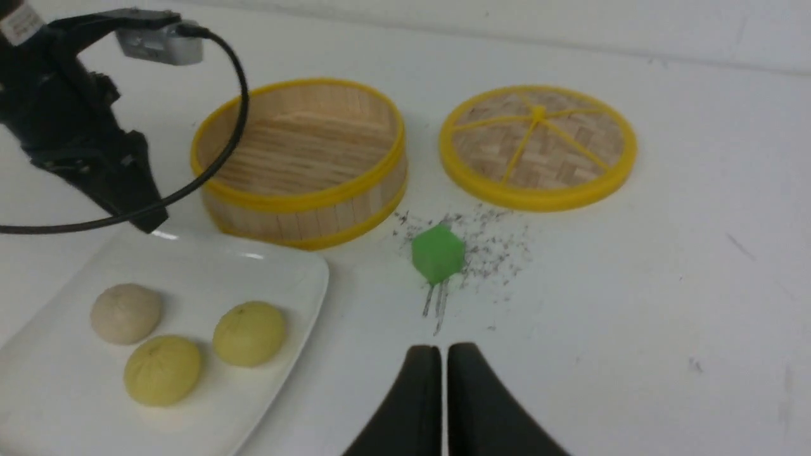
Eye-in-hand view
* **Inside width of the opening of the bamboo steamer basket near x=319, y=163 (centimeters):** 21.0 cm
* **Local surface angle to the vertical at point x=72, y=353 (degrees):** 90°
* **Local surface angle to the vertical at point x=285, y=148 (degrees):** 89°
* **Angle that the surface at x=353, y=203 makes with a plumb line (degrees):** 1°
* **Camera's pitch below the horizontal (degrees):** 43°
